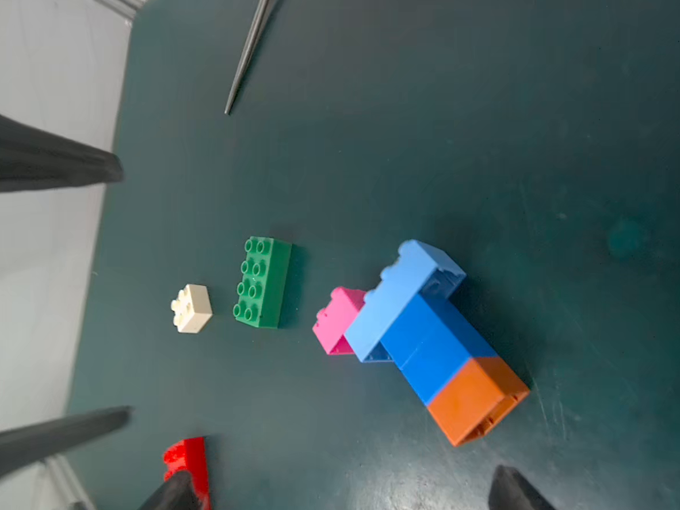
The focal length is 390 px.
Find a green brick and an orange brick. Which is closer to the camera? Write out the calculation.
Green brick: pixel (265, 264), depth: about 29.4 cm
Orange brick: pixel (484, 391), depth: about 15.8 cm
Depths: 15.8 < 29.4
Closer to the camera: orange brick
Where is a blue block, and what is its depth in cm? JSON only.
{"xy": [430, 341], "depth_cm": 17.7}
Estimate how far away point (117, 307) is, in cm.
54.3
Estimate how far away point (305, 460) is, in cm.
26.1
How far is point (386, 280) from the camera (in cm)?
19.8
